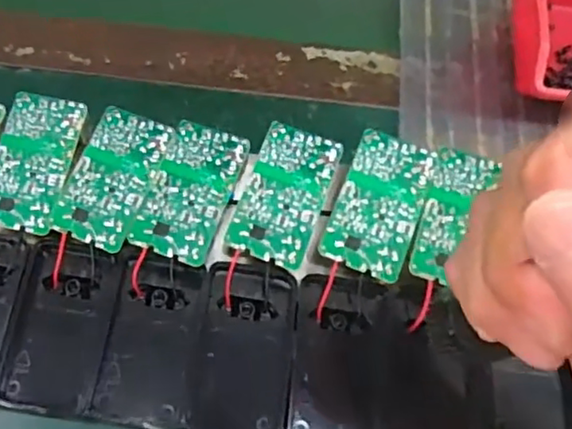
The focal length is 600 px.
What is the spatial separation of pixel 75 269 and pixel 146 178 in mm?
59

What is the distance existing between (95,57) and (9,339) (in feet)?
0.71

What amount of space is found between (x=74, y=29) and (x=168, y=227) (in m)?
0.21

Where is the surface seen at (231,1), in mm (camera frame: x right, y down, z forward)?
(-42, -163, 453)

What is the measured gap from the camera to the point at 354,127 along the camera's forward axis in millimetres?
418

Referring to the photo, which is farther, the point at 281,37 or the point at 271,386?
the point at 281,37

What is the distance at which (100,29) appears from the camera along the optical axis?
1.376 feet

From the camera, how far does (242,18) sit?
0.45 meters

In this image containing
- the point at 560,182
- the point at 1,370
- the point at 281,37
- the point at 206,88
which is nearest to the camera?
the point at 560,182

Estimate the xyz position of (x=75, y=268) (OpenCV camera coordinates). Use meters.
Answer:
(-0.108, 0.028, 0.297)

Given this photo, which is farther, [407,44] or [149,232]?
[407,44]

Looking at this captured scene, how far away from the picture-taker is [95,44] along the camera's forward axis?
0.41m

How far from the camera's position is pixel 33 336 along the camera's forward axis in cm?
28.3

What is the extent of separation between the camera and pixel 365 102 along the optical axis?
42.6 centimetres

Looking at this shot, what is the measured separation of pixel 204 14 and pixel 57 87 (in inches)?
5.10

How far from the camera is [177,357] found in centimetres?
28.8

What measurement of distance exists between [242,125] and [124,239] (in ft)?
0.47

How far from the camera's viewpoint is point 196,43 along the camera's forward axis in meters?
0.43

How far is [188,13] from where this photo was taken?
0.44 m

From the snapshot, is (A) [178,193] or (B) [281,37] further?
(B) [281,37]

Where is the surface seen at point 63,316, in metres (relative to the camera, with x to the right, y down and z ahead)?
(-0.112, 0.052, 0.290)

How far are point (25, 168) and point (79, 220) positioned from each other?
1.65 inches

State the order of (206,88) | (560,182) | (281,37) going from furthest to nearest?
(281,37)
(206,88)
(560,182)
